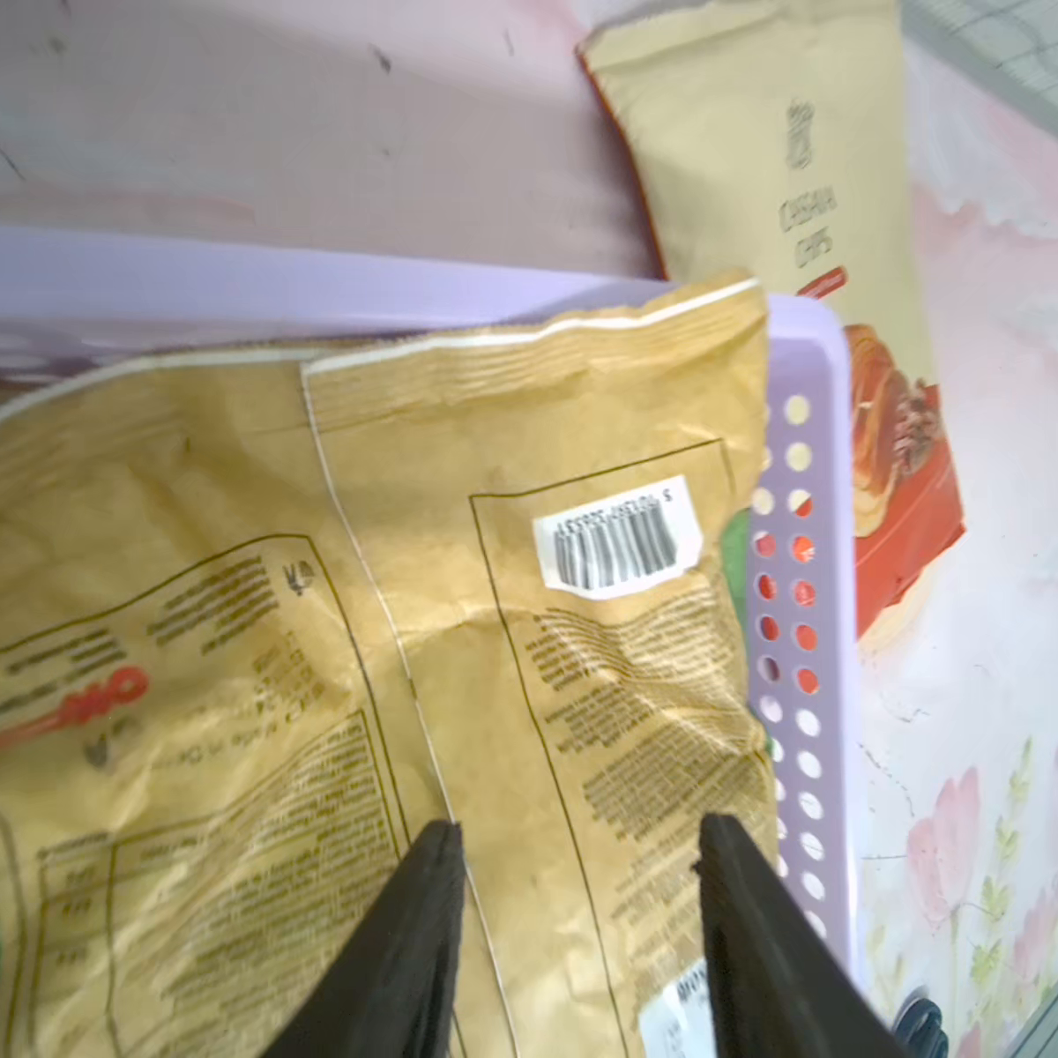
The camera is 0.197 meters above the work surface.
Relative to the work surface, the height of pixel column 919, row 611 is 0.000 meters.
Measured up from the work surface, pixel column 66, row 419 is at 0.065 meters.
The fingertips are 0.120 meters off the work surface.
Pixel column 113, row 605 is 0.068 meters above the work surface.
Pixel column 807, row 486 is 0.071 meters above the work surface.
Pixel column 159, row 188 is 0.000 meters above the work surface.
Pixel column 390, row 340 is 0.075 meters above the work surface.
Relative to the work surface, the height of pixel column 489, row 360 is 0.078 meters.
